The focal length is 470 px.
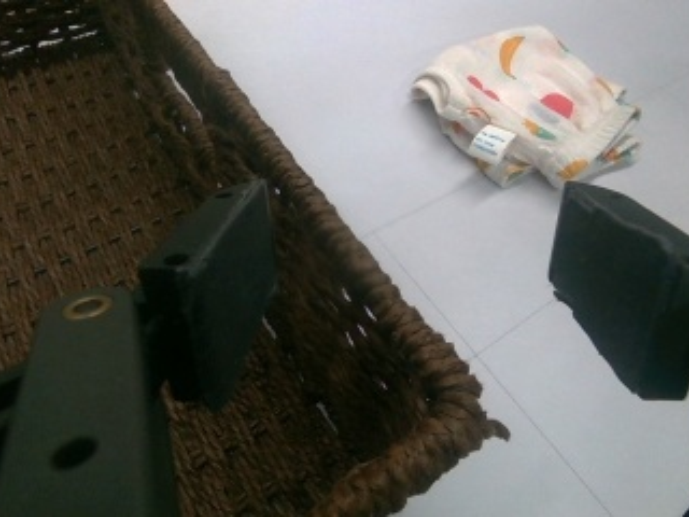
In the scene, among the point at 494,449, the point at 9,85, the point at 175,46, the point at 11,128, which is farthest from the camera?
the point at 9,85

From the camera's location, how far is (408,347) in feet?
0.351

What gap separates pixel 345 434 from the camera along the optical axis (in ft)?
0.643

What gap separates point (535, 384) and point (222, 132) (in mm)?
185

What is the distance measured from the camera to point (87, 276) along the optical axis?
9.58 inches

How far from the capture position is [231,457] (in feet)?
0.652

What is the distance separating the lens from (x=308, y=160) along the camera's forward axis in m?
0.306

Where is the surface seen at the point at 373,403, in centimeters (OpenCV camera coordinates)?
(0.9, 4.5, 14.6)

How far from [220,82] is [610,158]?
0.872 ft

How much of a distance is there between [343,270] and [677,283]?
7.5cm

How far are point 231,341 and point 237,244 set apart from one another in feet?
0.063

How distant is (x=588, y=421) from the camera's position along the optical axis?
0.711 feet

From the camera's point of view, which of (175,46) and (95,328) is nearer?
(95,328)

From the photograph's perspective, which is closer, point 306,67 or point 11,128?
point 11,128

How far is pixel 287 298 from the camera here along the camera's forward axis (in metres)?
0.187

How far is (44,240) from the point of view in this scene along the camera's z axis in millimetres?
257

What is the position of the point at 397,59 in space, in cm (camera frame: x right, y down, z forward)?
(4.4, -16.2, 37.8)

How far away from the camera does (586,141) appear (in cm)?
29.8

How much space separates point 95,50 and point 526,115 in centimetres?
31.5

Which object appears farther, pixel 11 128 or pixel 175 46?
pixel 11 128

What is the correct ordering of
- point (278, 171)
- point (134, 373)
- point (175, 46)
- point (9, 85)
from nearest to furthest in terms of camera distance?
1. point (134, 373)
2. point (278, 171)
3. point (175, 46)
4. point (9, 85)

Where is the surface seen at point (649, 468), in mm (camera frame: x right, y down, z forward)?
(142, 98, 205)

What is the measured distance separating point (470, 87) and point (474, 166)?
0.057 meters
